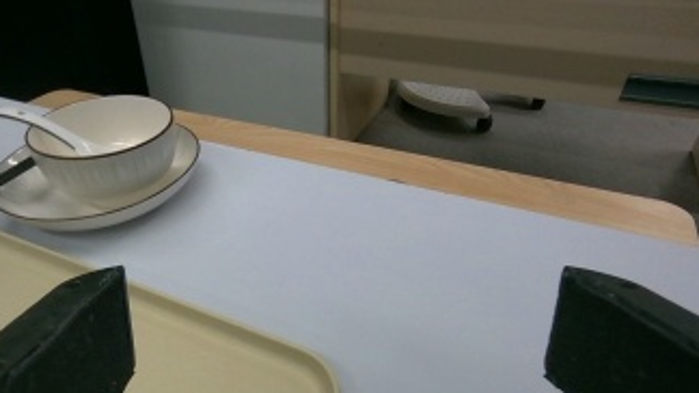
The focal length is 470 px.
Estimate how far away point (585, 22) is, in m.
1.100
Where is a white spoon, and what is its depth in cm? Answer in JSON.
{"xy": [50, 128], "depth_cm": 37.6}
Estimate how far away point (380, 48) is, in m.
1.359
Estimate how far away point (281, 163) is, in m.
0.456
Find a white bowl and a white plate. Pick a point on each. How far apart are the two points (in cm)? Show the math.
White bowl: pixel (124, 122), depth ~ 41.6 cm
White plate: pixel (26, 197), depth ~ 40.9 cm
Difference across the image ~ 10.7 cm
Depth difference = 41.6 - 40.9 = 0.7 cm
Distance = sqrt(difference across the image**2 + depth difference**2) = sqrt(10.7**2 + 0.7**2) = 10.7 cm
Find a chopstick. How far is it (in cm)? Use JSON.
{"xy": [7, 178], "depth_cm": 39.1}
